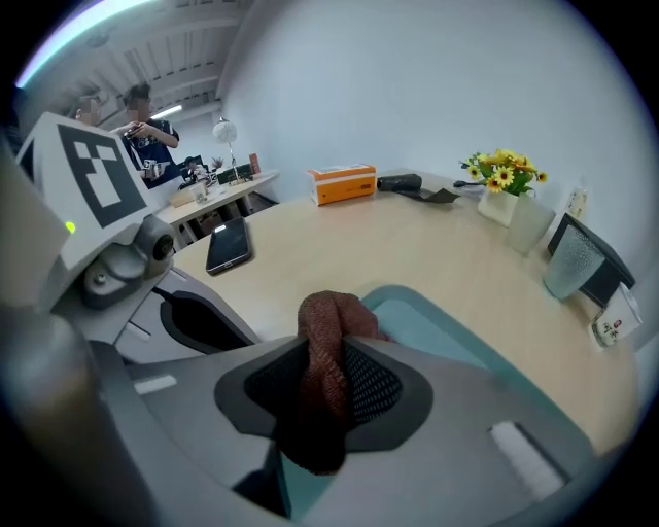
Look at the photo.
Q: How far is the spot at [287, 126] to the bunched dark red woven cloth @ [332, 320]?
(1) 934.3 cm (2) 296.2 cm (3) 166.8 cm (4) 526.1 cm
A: (3)
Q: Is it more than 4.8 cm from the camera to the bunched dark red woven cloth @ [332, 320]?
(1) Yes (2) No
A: (1)
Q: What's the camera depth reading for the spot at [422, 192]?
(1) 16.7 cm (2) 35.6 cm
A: (2)
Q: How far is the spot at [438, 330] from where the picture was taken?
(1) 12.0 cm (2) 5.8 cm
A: (1)
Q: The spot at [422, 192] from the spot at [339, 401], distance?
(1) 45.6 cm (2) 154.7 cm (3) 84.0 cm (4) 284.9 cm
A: (1)
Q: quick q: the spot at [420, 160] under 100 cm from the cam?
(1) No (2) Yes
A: (2)
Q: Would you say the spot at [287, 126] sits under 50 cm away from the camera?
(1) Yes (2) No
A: (2)
